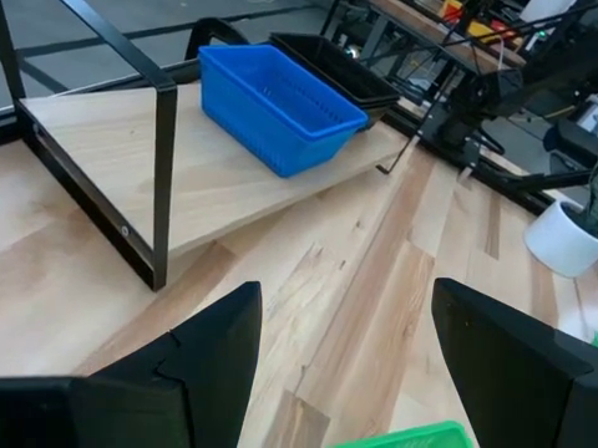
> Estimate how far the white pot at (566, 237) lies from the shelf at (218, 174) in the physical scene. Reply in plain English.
In the real scene, the shelf at (218, 174) and the white pot at (566, 237) are separated by 50.6 centimeters, point to point.
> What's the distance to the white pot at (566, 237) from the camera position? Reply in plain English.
The z-distance from the camera to the white pot at (566, 237) is 57.1 centimeters.
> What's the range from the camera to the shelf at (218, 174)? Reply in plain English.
From where the picture was taken, the shelf at (218, 174) is about 37.2 centimeters away.
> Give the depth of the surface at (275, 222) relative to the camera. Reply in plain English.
The depth of the surface at (275, 222) is 42.8 centimeters.
